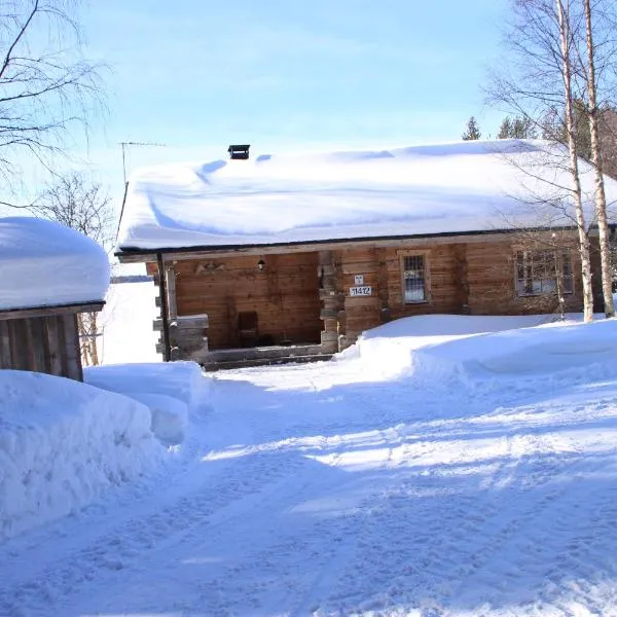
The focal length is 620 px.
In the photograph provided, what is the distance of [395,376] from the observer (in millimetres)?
11227

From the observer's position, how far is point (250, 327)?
18266 mm

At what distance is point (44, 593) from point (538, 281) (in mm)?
16111

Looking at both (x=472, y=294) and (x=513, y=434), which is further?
(x=472, y=294)

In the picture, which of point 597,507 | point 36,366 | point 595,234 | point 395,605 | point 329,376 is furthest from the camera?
point 595,234

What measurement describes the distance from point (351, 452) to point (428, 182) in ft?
44.9

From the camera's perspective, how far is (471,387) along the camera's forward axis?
30.3ft

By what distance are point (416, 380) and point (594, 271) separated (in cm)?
848

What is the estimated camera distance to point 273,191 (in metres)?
18.0

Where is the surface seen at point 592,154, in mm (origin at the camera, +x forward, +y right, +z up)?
(13797, 6310, 3412)

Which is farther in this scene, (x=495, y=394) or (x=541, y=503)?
(x=495, y=394)

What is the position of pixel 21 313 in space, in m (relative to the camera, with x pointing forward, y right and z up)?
(7.18, -3.32, -0.05)

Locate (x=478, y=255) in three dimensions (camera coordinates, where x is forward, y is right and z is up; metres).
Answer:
(16.28, 4.46, 1.39)

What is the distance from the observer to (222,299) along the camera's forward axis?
715 inches

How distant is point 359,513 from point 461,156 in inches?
754

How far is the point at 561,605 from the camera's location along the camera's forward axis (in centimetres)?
315

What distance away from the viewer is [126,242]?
13.8 metres

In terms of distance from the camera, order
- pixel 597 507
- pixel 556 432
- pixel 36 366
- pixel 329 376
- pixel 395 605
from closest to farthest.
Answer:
pixel 395 605
pixel 597 507
pixel 556 432
pixel 36 366
pixel 329 376

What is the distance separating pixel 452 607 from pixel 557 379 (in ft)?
21.6

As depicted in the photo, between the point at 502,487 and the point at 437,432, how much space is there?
2087mm

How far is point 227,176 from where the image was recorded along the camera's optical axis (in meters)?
19.7

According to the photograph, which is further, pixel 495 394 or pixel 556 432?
pixel 495 394

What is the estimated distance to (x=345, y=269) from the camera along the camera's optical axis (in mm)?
15625
